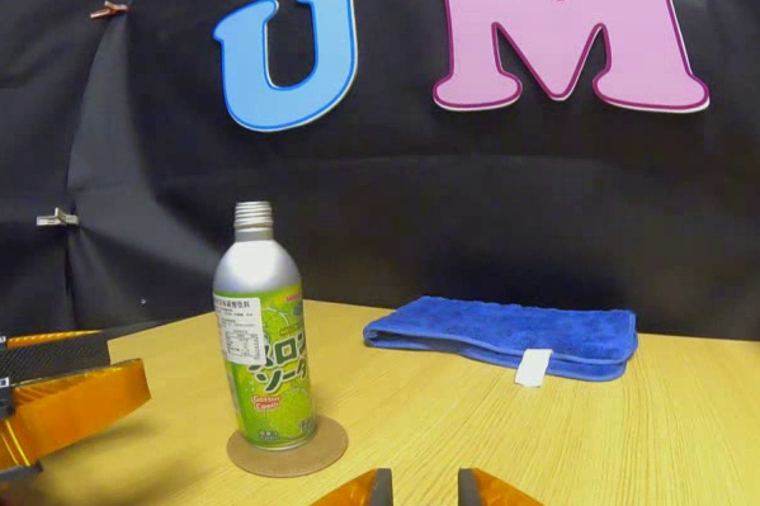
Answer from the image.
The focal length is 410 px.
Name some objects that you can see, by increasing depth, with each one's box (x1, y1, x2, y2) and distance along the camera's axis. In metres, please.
1. green aluminum bottle: [213, 202, 317, 450], 0.245 m
2. round cork coaster: [227, 416, 349, 477], 0.301 m
3. blue towel: [364, 297, 638, 380], 0.457 m

